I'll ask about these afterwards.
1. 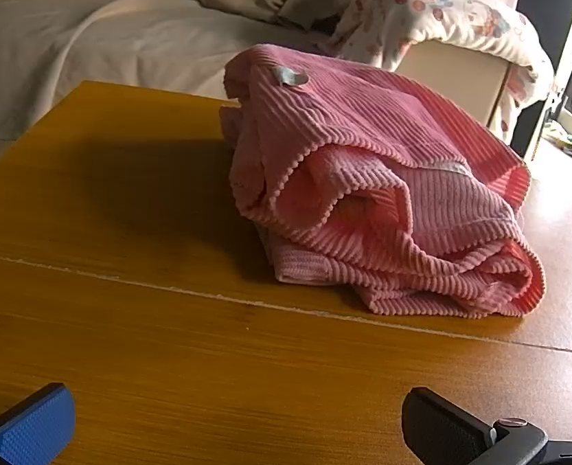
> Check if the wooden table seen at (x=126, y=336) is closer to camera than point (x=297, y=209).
yep
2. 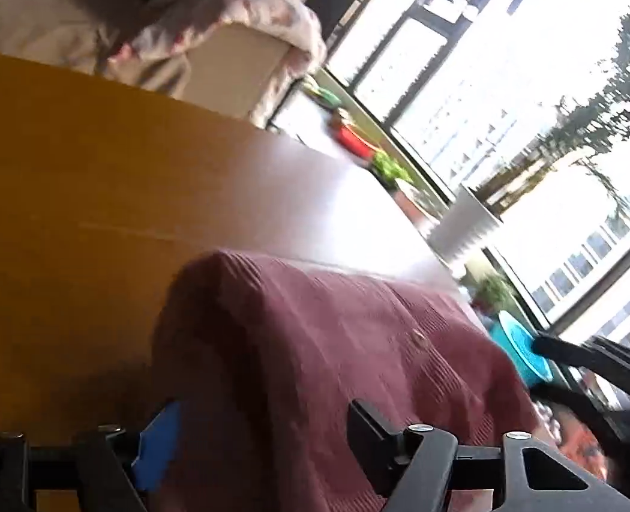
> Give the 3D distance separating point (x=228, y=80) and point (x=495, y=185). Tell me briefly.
roughly 154.4 centimeters
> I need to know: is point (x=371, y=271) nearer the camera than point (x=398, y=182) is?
yep
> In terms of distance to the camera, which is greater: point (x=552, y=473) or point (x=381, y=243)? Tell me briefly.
Point (x=381, y=243), I'd say.
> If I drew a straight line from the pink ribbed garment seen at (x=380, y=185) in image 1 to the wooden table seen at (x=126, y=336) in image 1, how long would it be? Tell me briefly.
Around 11.5 centimeters.
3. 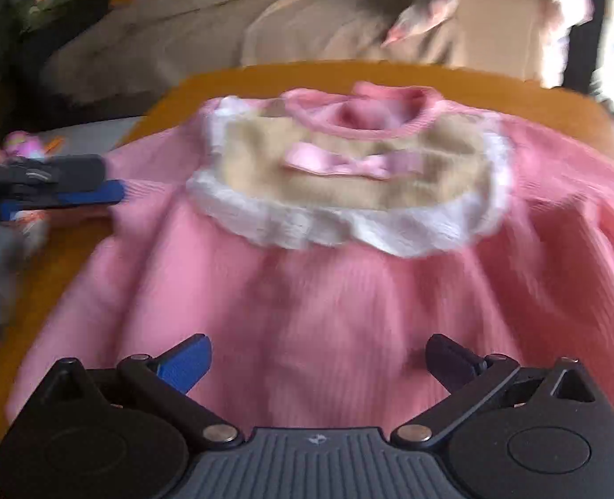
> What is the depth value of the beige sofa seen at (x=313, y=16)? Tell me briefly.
82.8 centimeters.
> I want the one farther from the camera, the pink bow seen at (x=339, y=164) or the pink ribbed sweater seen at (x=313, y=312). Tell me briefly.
I'd go with the pink bow.
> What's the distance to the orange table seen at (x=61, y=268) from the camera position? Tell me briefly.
Roughly 24.6 centimeters.
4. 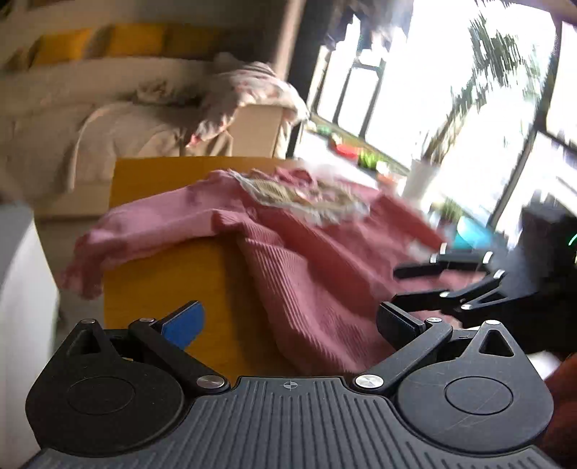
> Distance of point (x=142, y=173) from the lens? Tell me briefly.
41.0 centimeters or so.
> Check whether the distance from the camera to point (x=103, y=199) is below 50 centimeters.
nope
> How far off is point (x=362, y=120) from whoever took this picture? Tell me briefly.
Maybe 305.5 centimeters.
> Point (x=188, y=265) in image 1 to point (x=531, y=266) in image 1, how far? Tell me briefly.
17.1 centimeters
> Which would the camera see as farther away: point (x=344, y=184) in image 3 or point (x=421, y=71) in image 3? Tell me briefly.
Point (x=421, y=71) in image 3 is further.
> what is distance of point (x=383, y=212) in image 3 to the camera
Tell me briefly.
That's 17.9 centimeters.
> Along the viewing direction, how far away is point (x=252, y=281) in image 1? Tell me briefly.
Somewhere near 23.1 centimeters.
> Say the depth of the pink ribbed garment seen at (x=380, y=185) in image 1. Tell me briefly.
It's 20.3 centimeters away.
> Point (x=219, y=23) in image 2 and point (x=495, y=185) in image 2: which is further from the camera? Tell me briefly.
That's point (x=495, y=185) in image 2.
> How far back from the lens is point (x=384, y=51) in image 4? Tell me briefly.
It's about 243.0 centimeters away.
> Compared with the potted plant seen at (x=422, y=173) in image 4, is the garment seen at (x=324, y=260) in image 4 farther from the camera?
nope
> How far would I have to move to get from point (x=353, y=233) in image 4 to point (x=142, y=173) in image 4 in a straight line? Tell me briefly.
I get 36.5 centimeters.
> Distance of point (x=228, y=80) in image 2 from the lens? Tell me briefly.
Approximately 100.6 centimeters.
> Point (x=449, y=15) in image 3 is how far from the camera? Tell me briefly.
About 58.8 centimeters from the camera.
